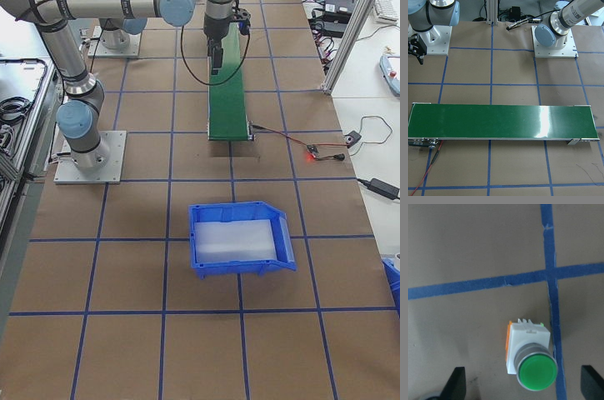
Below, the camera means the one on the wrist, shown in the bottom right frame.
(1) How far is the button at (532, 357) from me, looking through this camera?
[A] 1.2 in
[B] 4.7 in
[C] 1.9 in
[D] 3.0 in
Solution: [B] 4.7 in
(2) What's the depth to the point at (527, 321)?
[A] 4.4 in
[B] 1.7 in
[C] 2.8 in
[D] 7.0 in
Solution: [D] 7.0 in
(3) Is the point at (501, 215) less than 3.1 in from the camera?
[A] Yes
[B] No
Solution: [B] No
